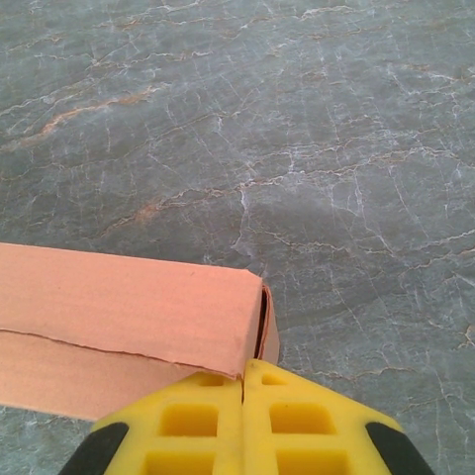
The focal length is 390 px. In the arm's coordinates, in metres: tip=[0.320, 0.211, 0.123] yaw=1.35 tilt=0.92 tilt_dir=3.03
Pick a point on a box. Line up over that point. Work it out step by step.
Box: pixel (73, 333)
Where the gripper would land: (276, 402)
Error right in the image ≈ -0.044 m
Error up in the image ≈ 0.012 m
Image right, in the arm's axes = (cos(yaw), sin(yaw)) = (cos(1.35), sin(1.35)) = (0.219, 0.976)
Image up, in the arm's axes = (-sin(yaw), cos(yaw)) = (-0.976, 0.219)
Move = error right × image right + error up × image up = -0.044 × (0.219, 0.976) + 0.012 × (-0.976, 0.219) = (-0.021, -0.040) m
Target = tip + move = (0.320, 0.211) + (-0.021, -0.040) = (0.299, 0.171) m
Distance to move = √((-0.021)² + (-0.040)²) = 0.045 m
Already lined up (within 0.02 m)? 0.045 ≥ 0.02, so no
